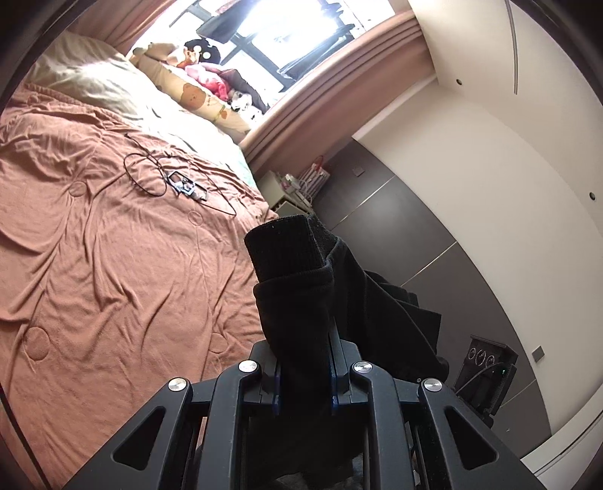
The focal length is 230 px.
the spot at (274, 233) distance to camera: 8.8 centimeters.
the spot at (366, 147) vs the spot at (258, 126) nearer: The spot at (258, 126).
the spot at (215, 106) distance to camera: 124.3 centimeters.
